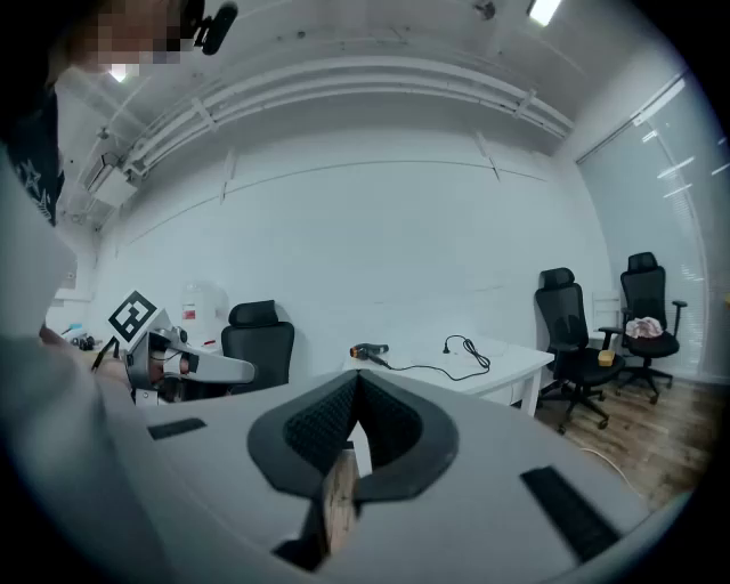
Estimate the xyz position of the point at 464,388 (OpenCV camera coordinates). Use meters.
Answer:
(0.332, 0.332, 0.475)

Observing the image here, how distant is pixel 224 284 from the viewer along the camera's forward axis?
1118mm

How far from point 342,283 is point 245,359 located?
787mm

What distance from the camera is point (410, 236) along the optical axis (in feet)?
3.744

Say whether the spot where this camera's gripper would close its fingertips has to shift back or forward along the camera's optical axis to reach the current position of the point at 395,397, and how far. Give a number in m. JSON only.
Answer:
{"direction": "back", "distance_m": 0.029}

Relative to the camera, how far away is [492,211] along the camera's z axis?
116.7 cm

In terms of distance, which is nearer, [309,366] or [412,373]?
[412,373]

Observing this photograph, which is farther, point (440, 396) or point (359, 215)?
point (359, 215)

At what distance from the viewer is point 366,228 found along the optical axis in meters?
1.147

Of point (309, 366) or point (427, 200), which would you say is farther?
point (427, 200)

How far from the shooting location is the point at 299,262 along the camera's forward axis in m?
1.128

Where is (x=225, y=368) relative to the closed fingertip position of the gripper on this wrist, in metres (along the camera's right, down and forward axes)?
(-0.145, 0.036, 0.042)

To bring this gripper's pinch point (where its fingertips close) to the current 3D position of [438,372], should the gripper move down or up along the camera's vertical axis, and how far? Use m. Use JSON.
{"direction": "down", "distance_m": 0.292}

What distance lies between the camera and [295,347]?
42.41 inches

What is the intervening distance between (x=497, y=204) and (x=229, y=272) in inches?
88.72

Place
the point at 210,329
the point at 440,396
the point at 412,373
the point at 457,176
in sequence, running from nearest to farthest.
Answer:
the point at 440,396, the point at 412,373, the point at 210,329, the point at 457,176

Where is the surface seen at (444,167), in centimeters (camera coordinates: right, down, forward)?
(67.8, -102.4, 120.8)

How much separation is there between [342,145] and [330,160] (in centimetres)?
20.3

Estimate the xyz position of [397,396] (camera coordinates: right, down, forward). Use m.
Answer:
(0.017, 0.055, 0.078)

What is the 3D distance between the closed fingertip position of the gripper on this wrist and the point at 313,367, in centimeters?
112.0

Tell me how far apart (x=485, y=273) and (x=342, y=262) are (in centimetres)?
103.6

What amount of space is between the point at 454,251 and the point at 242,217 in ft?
5.434

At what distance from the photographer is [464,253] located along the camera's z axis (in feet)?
3.709

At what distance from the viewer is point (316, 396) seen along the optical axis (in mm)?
76

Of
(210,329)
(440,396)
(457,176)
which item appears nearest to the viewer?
(440,396)

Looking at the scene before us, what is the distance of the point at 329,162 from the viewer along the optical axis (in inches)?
47.64

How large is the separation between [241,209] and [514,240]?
7.505 feet
